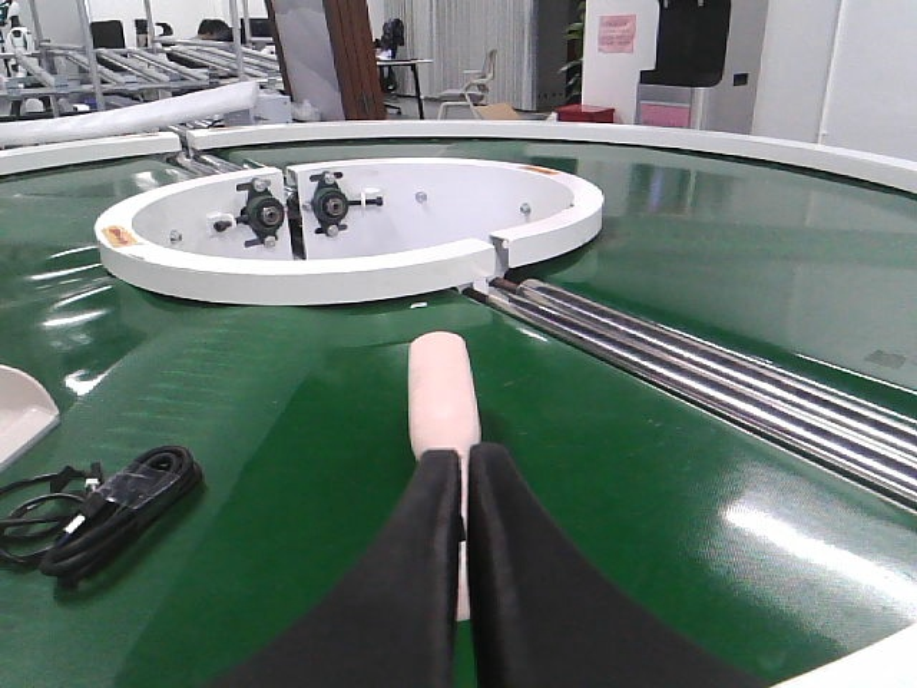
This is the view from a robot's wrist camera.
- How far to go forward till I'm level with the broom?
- It's 257 millimetres.
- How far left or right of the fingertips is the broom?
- Estimate: 9 millimetres to the left.
